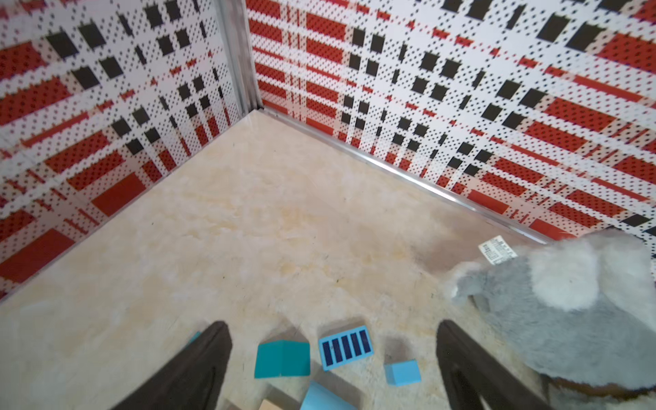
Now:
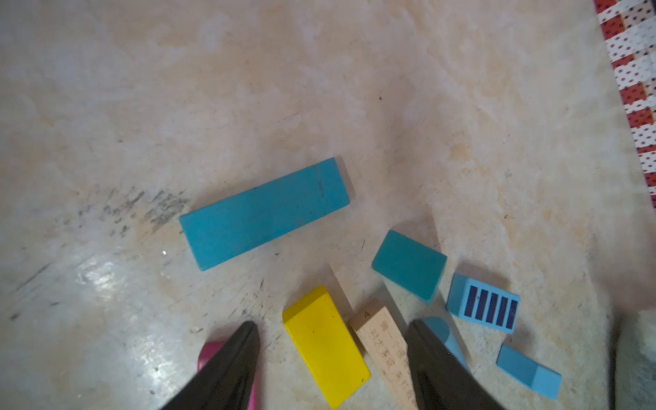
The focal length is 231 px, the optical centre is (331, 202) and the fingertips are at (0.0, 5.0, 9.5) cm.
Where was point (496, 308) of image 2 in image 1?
[350, 345]
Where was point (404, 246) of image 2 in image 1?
[270, 349]
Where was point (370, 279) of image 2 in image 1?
[257, 387]
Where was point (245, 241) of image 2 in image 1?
out of view
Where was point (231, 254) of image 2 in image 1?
out of view
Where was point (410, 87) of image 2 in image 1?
[239, 259]
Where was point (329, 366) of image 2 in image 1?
out of view
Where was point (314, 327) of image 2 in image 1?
out of view
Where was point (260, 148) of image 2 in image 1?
[158, 354]
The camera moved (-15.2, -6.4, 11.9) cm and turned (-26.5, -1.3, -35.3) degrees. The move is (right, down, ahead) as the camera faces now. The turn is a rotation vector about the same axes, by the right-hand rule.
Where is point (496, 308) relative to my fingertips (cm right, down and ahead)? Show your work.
Same point in image 1: (350, 345)
Lens distortion: small
Corrected for the turn = (350, 345) rotated by (26.5, 1.3, 35.3) degrees = (308, 218)
Disparity in x = 308 − 496 = -188 px
Pixels from centre = 308 − 331 = -23 px
Depth = (focal length × move right − pixels from centre × move ahead) ÷ disparity = (231 × (-15.2) − (-23) × 11.9) ÷ (-188) = (-3511.2 − (-273.7)) ÷ (-188) = -3237.5 ÷ (-188) = 17.2 cm
Right of the camera ≈ 12.3 cm
Down from the camera ≈ 7.4 cm
From the fingertips = (right, down, depth) − fingertips = (12.3, 7.4, 17.2) − (0.0, 5.0, 9.5) = (12.3, 2.4, 7.7) cm
Would the fingertips close on that exact spot? no
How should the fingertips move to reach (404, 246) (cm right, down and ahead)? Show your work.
Same point in image 1: (270, 349)
Lens distortion: small
Corrected for the turn = (270, 349) rotated by (26.5, 1.3, 35.3) degrees = (247, 181)
Disparity in x = 247 − 404 = -157 px
Pixels from centre = 247 − 331 = -84 px
Depth = (focal length × move right − pixels from centre × move ahead) ÷ disparity = (231 × (-15.2) − (-84) × 11.9) ÷ (-157) = (-3511.2 − (-999.6)) ÷ (-157) = -2511.6 ÷ (-157) = 16.0 cm
Right of the camera ≈ 5.1 cm
Down from the camera ≈ 2.8 cm
From the fingertips = (right, down, depth) − fingertips = (5.1, 2.8, 16.0) − (0.0, 5.0, 9.5) = (5.1, -2.2, 6.5) cm
Would the fingertips close on that exact spot? no
